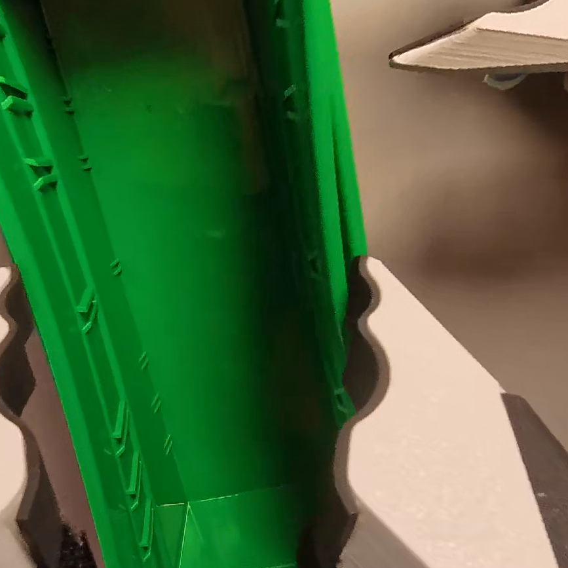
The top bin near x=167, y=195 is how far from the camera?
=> about 20.9 centimetres
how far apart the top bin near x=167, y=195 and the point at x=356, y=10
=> about 15.5 centimetres
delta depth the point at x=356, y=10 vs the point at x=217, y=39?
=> about 9.4 centimetres
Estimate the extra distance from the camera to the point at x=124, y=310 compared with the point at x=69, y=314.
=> about 6.1 centimetres
